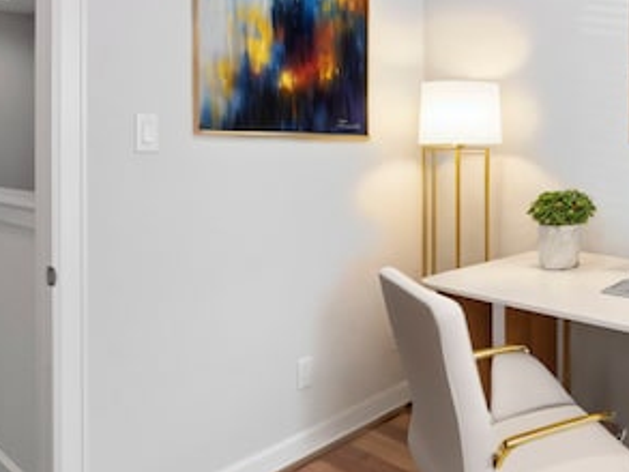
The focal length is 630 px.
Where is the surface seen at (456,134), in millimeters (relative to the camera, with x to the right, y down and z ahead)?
(568, -409, 2442)

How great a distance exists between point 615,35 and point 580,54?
146 millimetres

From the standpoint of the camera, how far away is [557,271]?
218cm

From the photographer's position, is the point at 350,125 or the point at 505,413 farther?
the point at 350,125

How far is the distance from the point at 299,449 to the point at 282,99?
1342 mm

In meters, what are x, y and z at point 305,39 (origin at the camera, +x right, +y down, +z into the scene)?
(-0.03, -0.76, 2.36)

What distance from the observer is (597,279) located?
2.03 metres

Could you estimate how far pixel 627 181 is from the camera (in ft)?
7.55

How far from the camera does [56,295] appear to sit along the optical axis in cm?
181

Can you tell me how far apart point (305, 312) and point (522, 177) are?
1.06 metres

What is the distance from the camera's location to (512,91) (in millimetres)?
2584

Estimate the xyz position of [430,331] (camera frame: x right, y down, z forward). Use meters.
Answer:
(0.24, 0.19, 1.31)

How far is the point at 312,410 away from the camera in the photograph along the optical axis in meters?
2.61

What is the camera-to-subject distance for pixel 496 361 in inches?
72.2

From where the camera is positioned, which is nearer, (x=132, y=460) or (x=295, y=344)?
(x=132, y=460)

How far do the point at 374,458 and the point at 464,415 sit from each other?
54.1 inches

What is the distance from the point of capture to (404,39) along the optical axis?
9.23 feet

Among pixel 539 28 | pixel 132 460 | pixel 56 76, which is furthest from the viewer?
pixel 539 28

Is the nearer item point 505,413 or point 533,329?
point 505,413

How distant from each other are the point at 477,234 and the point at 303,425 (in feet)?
3.59

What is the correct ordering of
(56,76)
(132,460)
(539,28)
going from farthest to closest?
(539,28) > (132,460) > (56,76)

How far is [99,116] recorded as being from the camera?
72.0 inches

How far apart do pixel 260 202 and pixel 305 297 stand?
44 cm
